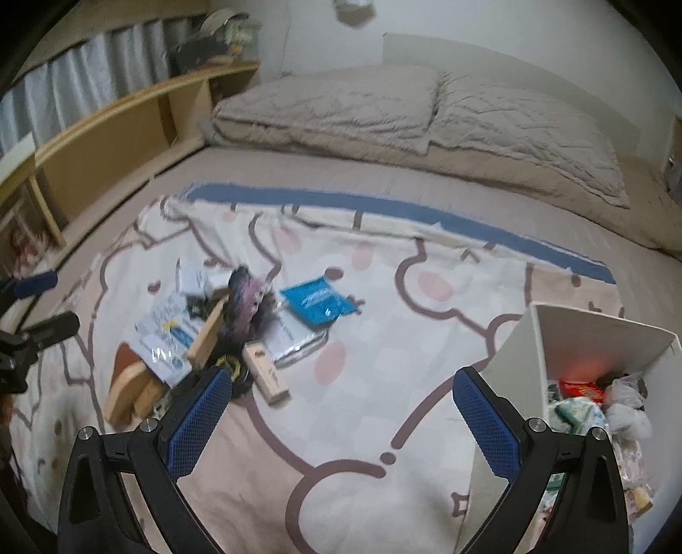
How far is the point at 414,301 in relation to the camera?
300 mm

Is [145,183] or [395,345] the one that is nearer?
[395,345]

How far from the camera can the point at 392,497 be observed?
169 mm

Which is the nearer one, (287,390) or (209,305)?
(287,390)

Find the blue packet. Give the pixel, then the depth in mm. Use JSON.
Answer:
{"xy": [317, 305], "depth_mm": 279}

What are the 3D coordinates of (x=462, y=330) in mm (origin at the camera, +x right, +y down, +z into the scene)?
(132, 38, 274)

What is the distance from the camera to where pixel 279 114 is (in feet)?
2.06

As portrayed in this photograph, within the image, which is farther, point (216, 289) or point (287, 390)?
point (216, 289)

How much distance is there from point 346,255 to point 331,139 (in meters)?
0.45

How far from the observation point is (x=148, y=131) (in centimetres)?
67.5

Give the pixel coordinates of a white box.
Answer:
(597, 336)

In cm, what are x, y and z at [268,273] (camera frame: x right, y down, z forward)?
(-10.2, -3.2, 34.5)

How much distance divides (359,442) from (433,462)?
6.8 cm

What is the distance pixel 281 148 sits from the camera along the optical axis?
0.67 metres

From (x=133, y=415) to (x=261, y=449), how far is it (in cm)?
16.3

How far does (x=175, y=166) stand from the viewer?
0.66 meters

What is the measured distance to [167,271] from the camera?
1.161ft

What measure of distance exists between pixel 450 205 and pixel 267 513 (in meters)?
0.55

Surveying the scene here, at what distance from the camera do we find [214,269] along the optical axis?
0.35m
